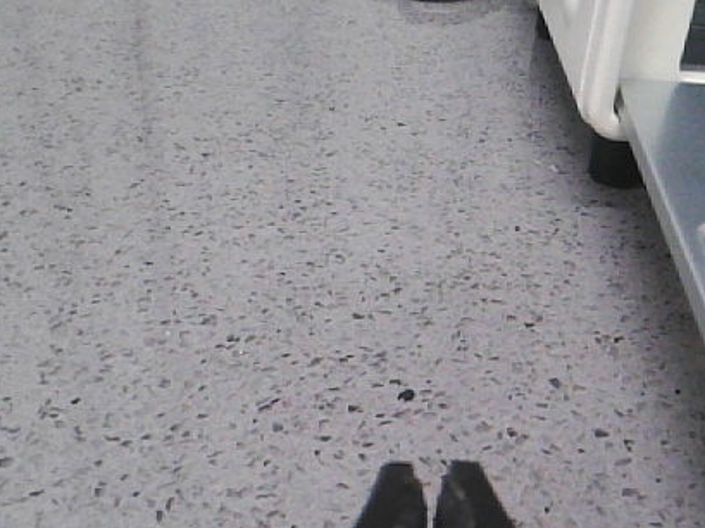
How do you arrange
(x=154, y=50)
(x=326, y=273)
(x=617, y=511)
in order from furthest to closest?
(x=154, y=50), (x=326, y=273), (x=617, y=511)

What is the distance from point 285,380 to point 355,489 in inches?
1.47

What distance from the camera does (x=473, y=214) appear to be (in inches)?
10.46

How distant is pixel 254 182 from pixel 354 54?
12.2cm

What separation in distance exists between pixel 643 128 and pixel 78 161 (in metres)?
0.181

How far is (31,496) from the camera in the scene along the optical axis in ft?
0.579

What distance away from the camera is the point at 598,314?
0.729ft

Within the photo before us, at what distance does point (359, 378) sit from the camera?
0.203 metres

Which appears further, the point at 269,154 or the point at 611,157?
the point at 269,154

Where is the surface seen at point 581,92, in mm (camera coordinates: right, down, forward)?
(69, -52, 253)

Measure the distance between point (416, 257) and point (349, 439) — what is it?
74 millimetres

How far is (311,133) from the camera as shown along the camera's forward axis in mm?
313

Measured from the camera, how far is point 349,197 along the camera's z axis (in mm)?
275

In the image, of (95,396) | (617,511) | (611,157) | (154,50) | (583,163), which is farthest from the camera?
(154,50)

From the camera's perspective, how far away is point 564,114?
1.079 feet

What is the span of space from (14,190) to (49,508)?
0.434 feet

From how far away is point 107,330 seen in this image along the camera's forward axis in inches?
8.61

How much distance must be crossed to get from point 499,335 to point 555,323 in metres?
0.016

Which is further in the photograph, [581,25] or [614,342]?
[581,25]

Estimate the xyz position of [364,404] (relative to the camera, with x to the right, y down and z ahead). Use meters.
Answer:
(0.003, 0.032, 0.196)

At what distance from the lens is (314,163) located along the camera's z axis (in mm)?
294

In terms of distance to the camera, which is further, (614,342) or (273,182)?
(273,182)

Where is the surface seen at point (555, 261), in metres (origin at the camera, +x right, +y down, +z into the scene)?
(0.059, -0.001, 0.244)
